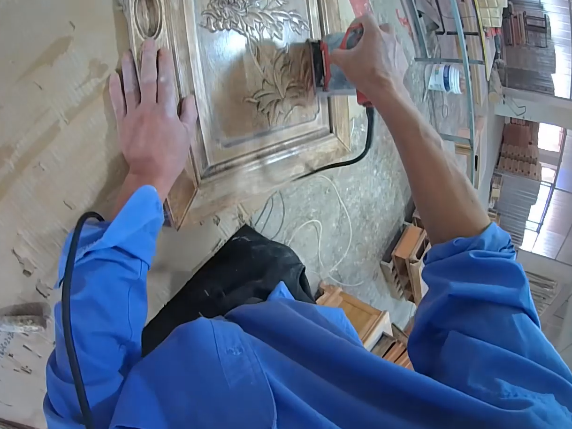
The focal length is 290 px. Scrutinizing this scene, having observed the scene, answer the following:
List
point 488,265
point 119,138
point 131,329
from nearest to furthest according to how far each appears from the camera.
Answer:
point 488,265, point 131,329, point 119,138

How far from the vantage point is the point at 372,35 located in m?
0.310

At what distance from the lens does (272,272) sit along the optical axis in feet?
1.791

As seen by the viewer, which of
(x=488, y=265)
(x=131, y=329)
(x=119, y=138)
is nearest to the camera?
(x=488, y=265)

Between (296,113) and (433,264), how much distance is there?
0.329 metres

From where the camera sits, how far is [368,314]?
169.0 cm

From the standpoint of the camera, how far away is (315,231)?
71.41 inches

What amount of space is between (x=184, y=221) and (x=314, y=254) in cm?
159.4

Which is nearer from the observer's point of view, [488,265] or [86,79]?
[488,265]

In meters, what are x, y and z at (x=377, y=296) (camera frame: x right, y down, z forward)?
(1.003, 0.913, 2.988)

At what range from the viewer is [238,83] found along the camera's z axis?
377 millimetres

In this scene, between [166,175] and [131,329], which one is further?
[166,175]

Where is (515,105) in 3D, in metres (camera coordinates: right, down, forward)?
(6.468, -2.928, 5.765)

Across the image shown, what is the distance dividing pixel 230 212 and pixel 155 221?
7.01 inches

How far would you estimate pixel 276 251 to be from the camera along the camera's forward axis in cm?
58.6

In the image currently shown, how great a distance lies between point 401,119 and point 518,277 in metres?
0.217

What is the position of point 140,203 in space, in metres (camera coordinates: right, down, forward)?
(-0.145, -0.009, 0.262)

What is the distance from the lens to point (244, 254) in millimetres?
571

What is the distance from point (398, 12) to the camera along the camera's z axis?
188.0cm

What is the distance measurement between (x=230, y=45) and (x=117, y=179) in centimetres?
23.9

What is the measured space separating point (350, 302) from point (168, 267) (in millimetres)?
1609

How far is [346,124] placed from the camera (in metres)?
0.561
